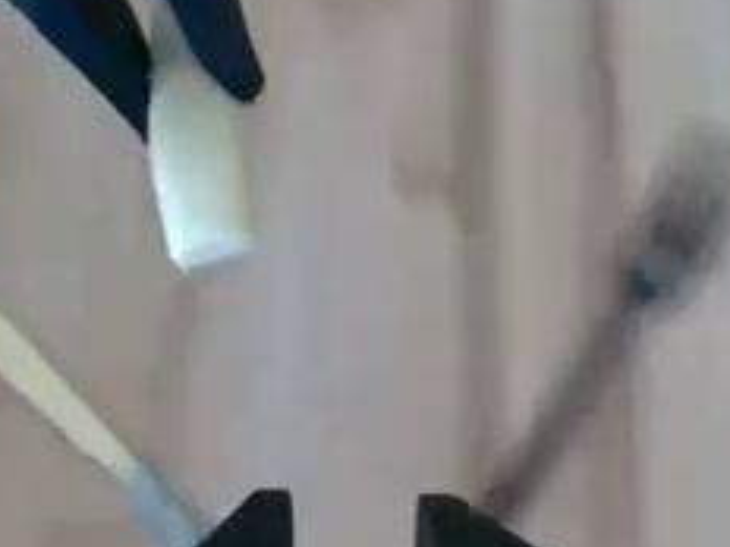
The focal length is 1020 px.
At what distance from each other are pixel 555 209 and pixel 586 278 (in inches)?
1.28

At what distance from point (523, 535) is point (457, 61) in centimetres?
20.6

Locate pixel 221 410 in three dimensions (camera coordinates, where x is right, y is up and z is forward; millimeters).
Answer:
(-54, -51, 376)

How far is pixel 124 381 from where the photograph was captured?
38.8 cm

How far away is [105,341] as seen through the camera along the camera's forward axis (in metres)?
0.40

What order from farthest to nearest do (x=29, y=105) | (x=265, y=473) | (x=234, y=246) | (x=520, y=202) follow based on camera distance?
1. (x=29, y=105)
2. (x=520, y=202)
3. (x=265, y=473)
4. (x=234, y=246)

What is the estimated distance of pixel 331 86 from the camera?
448 millimetres

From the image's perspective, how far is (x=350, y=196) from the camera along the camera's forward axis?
0.42m

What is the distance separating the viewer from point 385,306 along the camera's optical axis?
38.8 cm

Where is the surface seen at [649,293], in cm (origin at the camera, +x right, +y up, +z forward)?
(10.0, -0.8, 37.4)

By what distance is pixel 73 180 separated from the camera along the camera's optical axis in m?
0.45

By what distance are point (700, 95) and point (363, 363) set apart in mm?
167

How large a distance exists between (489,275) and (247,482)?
0.388 feet

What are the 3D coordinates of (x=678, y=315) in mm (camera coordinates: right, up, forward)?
(108, -16, 368)

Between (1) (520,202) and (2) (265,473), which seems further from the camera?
(1) (520,202)

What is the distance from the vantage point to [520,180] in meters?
0.41

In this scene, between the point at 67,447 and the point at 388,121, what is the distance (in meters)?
0.19

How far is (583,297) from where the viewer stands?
378 millimetres

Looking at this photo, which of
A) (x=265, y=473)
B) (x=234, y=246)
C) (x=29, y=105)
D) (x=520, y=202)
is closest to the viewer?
(x=234, y=246)

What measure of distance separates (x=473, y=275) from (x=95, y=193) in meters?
0.17

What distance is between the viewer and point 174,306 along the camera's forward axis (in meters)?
0.40

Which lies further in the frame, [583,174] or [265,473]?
[583,174]
